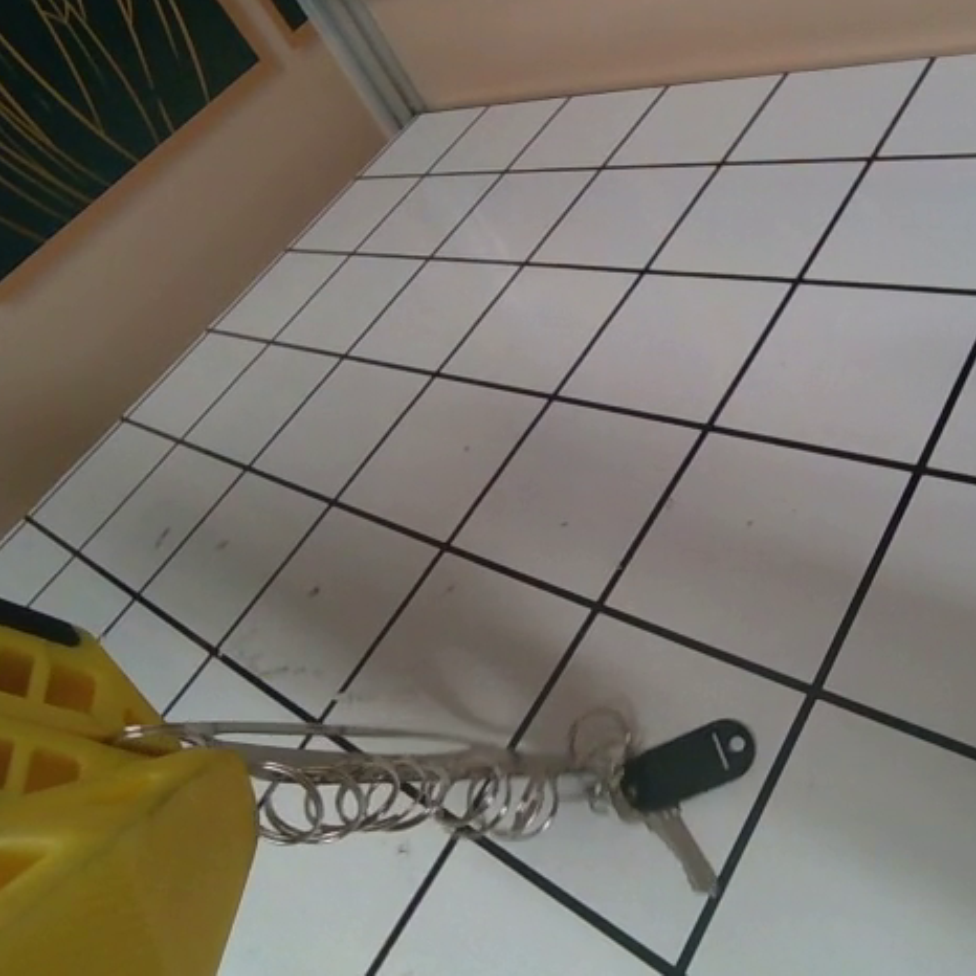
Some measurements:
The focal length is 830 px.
Which border of the image, right or left, is farther from the silver key blade? Return JSON.
Answer:
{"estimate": "left"}
Could the gripper sweep through the whole right half of the photo and hit the silver key blade? Return JSON.
Answer:
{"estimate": "yes"}
Seen through the back of a slide of this image, which side holds the black tag at (706, 757), left or right? Return JSON.
Answer:
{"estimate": "left"}
